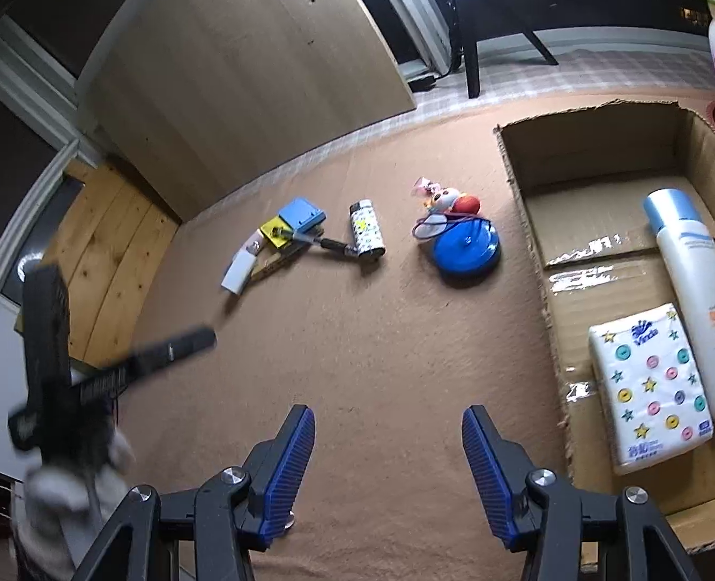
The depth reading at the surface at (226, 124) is 0.472 meters.
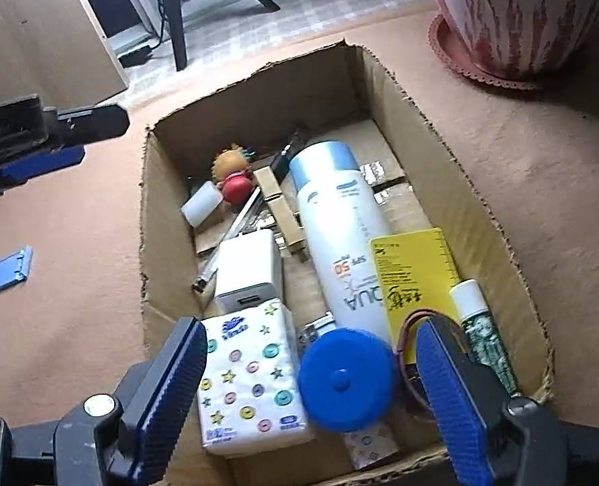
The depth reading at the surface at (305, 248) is 0.264 meters.
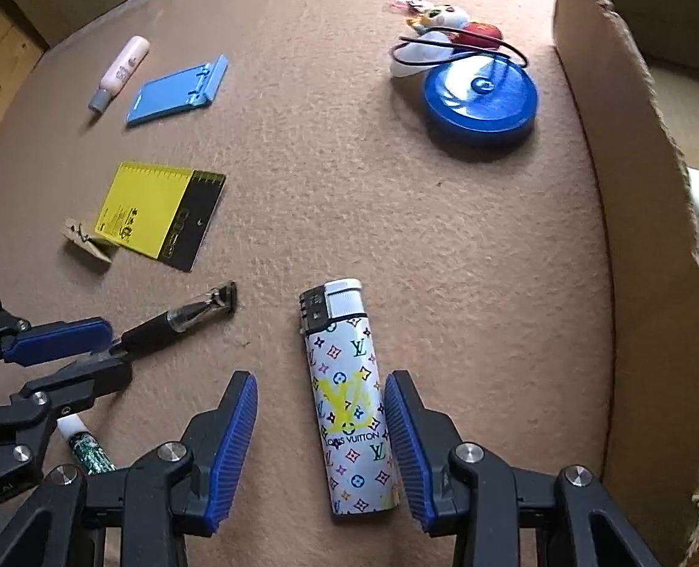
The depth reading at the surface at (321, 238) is 0.149 meters.
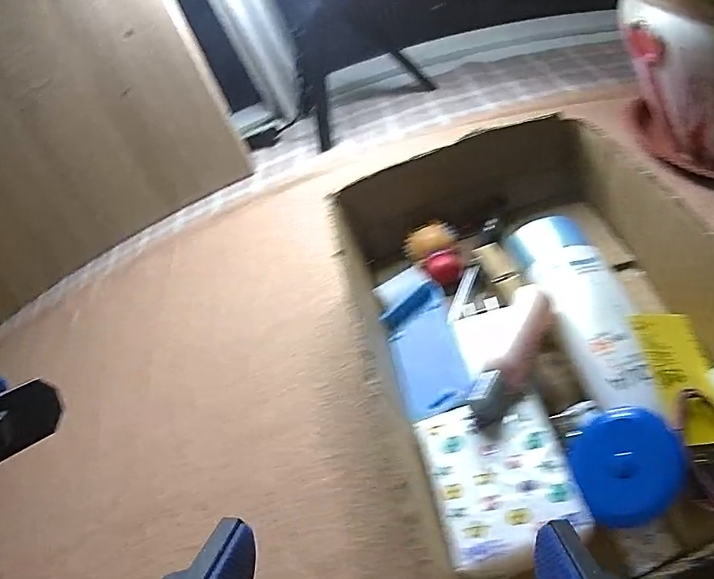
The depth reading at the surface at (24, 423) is 0.120 meters.
